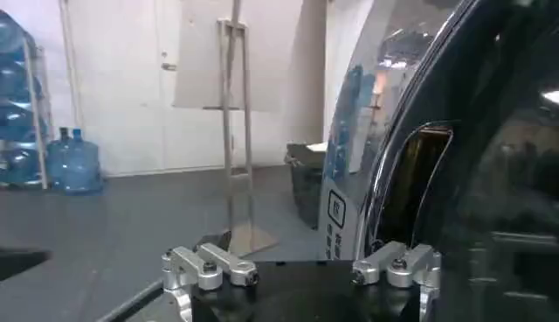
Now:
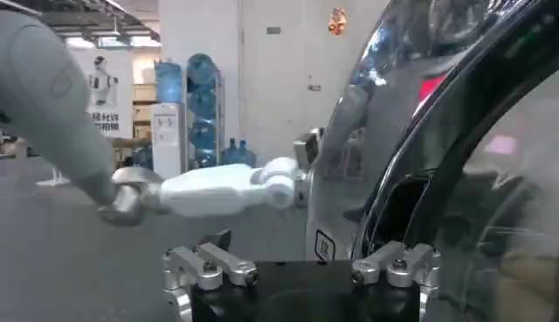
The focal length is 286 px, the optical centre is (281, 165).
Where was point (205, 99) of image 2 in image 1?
[8, 73]
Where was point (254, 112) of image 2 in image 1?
[94, 94]
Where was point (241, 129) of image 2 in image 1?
[77, 116]
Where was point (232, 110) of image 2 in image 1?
[61, 91]
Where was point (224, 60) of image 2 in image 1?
[39, 23]
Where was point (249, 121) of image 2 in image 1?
[87, 104]
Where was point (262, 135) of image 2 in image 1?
[107, 122]
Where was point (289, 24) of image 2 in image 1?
out of view
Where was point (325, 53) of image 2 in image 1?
[179, 28]
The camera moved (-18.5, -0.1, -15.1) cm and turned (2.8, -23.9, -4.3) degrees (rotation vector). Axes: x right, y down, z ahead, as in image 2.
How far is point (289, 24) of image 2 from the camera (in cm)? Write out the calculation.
Same point in image 1: out of view, so can't triangulate
Depth by eye ≈ 339.1 cm
